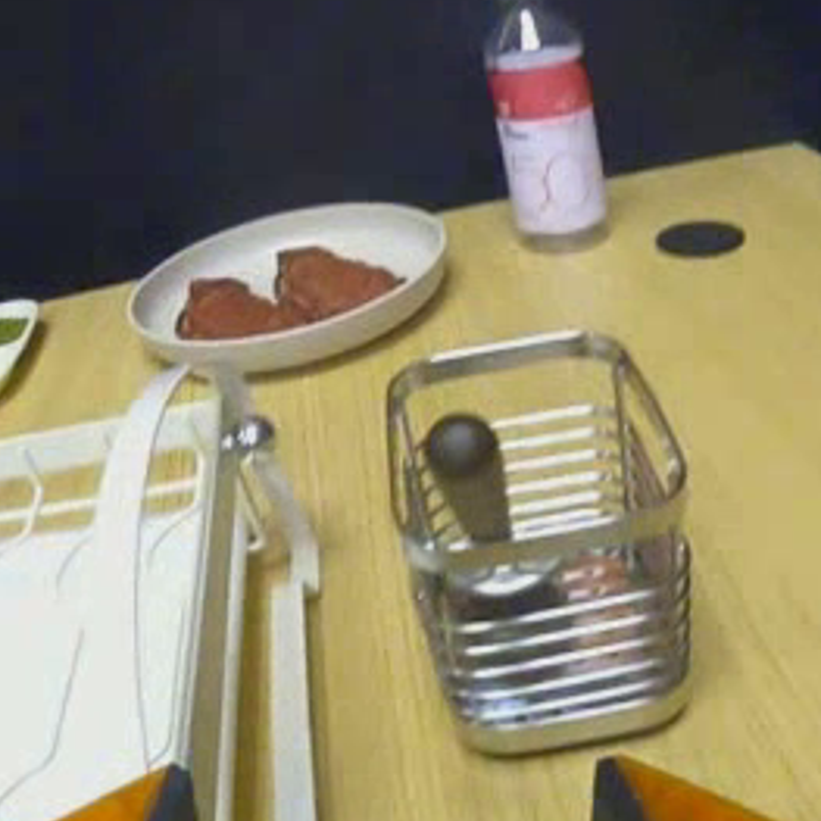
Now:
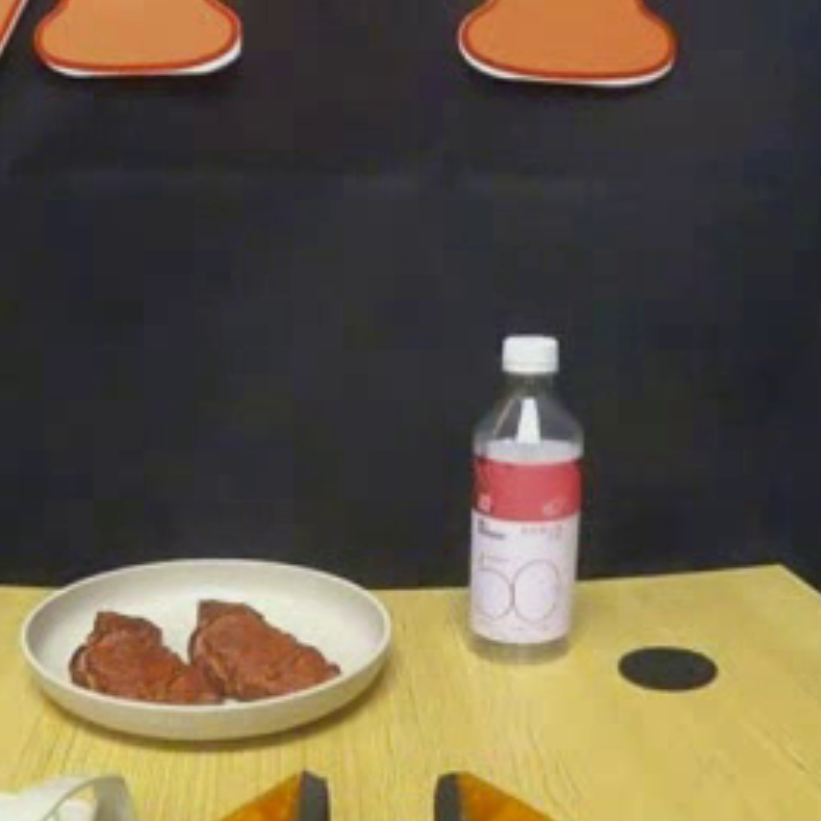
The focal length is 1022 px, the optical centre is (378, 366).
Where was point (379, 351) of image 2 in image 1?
[381, 5]
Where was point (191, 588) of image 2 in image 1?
[265, 243]
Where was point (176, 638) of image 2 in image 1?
[262, 286]
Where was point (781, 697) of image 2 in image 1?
[807, 255]
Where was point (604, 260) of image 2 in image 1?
out of view
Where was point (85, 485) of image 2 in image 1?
[148, 182]
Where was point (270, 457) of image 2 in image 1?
[315, 128]
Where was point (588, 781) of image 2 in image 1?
[641, 344]
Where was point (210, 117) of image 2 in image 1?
out of view
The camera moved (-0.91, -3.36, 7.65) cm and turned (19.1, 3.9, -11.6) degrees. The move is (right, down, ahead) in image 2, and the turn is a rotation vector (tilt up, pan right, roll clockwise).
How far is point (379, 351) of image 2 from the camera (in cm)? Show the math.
In image 1: (381, 5)
Lens distortion: too large to triangulate
Estimated depth ≈ 69.6 cm
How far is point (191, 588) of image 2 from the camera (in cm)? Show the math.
In image 1: (265, 243)
Lens distortion: too large to triangulate
Estimated depth ≈ 59.5 cm
